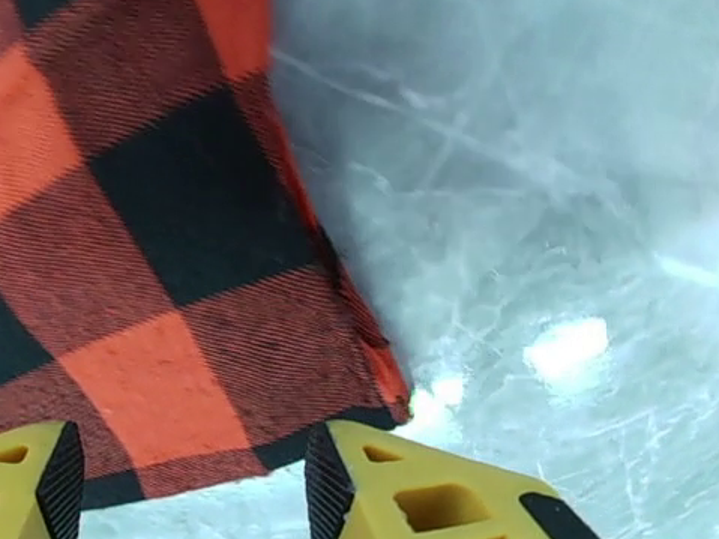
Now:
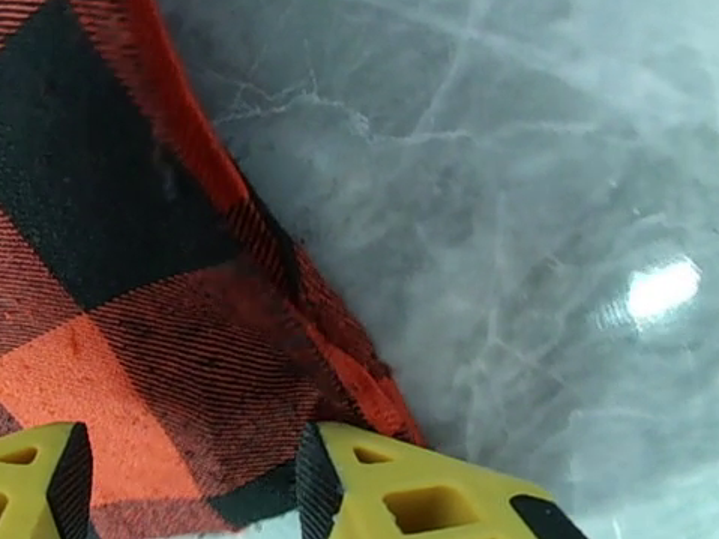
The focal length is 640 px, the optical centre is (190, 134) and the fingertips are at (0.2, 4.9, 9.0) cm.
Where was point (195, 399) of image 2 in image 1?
[256, 372]
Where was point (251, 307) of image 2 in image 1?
[311, 304]
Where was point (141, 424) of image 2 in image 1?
[207, 393]
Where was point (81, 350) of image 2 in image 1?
[165, 338]
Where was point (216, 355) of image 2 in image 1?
[278, 341]
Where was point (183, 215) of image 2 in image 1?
[279, 239]
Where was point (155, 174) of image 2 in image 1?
[270, 211]
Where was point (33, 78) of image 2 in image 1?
[190, 139]
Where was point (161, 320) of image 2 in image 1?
[237, 316]
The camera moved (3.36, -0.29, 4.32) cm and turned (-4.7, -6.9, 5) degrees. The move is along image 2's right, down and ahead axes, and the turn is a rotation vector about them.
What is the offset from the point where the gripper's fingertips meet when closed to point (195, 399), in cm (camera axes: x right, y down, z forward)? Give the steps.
Match in image 1: (256, 372)
Lens distortion: small
With the camera's turn undone = (256, 372) rotated by (4.7, 6.9, -5) degrees = (351, 308)
Shift in x = 351 − 195 = 156 px
Pixels from centre = 351 − 190 = 161 px
Depth = (focal length × move right − pixels from centre × move ahead) ÷ shift = (640 × 3.36 − 161 × 4.32) ÷ 156 = (2150.4 − 695.52) ÷ 156 = 1454.88 ÷ 156 = 9.3 cm
Right of the camera ≈ 0.1 cm
Down from the camera ≈ 4.1 cm
Offset = (right, down, depth) − fingertips = (0.1, 4.1, 9.3) − (0.2, 4.9, 9.0) = (-0.1, -0.8, 0.3) cm
Between the fingers? maybe
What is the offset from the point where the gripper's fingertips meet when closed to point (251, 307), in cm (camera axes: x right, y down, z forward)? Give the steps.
Match in image 1: (311, 304)
Lens distortion: small
With the camera's turn undone = (311, 304) rotated by (4.7, 6.9, -5) degrees = (403, 239)
Shift in x = 403 − 251 = 152 px
Pixels from centre = 403 − 190 = 213 px
Depth = (focal length × move right − pixels from centre × move ahead) ÷ shift = (640 × 3.36 − 213 × 4.32) ÷ 152 = (2150.4 − 920.16) ÷ 152 = 1230.24 ÷ 152 = 8.1 cm
Right of the camera = (x − centre x) × depth ÷ focal length = (251 − 190) × 8.1 ÷ 640 = 0.8 cm
Down from the camera = (y − centre y) × depth ÷ focal length = (307 − 134) × 8.1 ÷ 640 = 2.2 cm
Offset = (right, down, depth) − fingertips = (0.8, 2.2, 8.1) − (0.2, 4.9, 9.0) = (0.6, -2.7, -0.9) cm
Between the fingers? no
